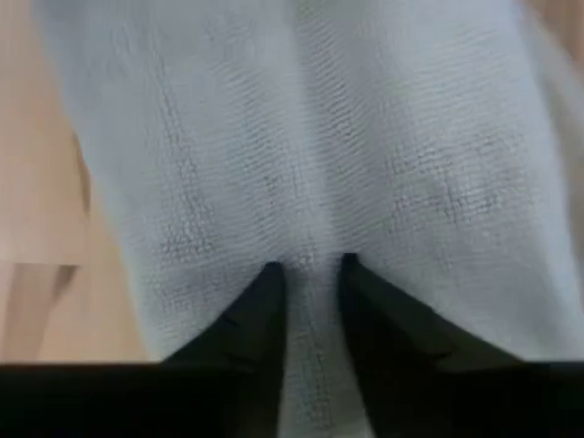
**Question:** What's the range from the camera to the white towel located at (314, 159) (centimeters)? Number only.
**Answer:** 13.0

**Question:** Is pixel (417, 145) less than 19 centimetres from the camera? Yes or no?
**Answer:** yes

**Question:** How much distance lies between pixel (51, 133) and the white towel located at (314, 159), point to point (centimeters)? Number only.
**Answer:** 9.8

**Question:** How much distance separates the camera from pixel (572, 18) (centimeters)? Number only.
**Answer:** 12.9

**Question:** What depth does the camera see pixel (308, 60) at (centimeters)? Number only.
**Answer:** 13.2

